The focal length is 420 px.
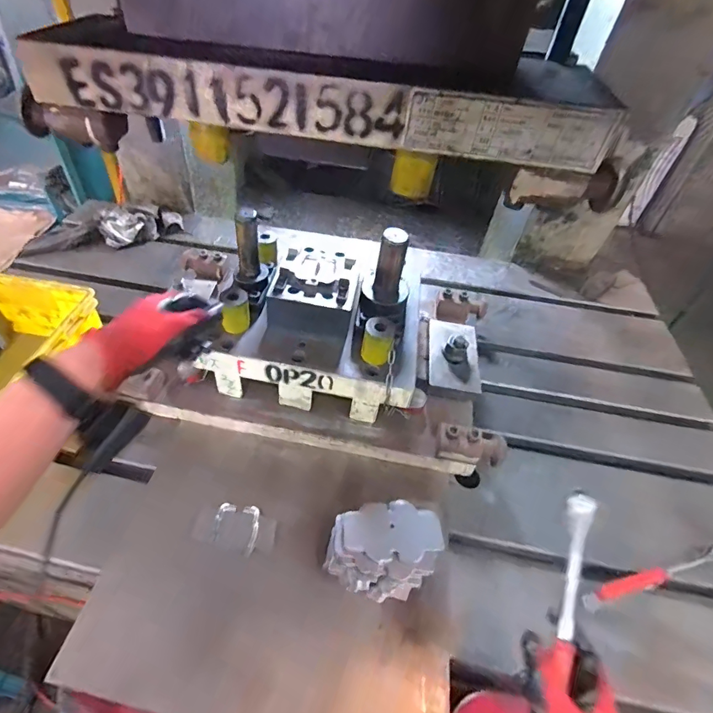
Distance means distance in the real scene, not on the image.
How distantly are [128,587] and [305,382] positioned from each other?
33.7 cm

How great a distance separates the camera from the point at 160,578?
51.8cm

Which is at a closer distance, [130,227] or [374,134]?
[374,134]

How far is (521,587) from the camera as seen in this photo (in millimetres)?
555

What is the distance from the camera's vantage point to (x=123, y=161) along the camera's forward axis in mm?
1012

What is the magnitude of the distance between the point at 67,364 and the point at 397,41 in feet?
1.326

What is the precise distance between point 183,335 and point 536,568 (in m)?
0.517

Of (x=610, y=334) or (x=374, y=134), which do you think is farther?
(x=610, y=334)

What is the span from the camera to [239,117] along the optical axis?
356 millimetres

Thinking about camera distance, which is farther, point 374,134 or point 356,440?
point 356,440

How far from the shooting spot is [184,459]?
618 mm

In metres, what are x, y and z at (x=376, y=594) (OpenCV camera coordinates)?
(0.022, 0.295, 0.537)

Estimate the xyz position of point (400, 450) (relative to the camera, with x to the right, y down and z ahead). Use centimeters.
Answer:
(6.5, 14.1, 65.1)

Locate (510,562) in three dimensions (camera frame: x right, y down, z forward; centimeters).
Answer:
(19.7, 26.6, 57.5)

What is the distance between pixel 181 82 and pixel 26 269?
84.9 cm

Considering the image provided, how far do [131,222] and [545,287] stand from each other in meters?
1.015

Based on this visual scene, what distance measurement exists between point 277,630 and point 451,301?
619mm

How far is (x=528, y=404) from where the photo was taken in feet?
2.575

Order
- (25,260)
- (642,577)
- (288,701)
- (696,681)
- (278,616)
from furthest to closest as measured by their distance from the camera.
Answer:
1. (25,260)
2. (696,681)
3. (642,577)
4. (278,616)
5. (288,701)

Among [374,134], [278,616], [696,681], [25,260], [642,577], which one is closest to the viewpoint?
[374,134]

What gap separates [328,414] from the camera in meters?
0.664

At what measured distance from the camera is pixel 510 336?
912mm

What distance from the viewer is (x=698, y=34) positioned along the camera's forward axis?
31.63 inches
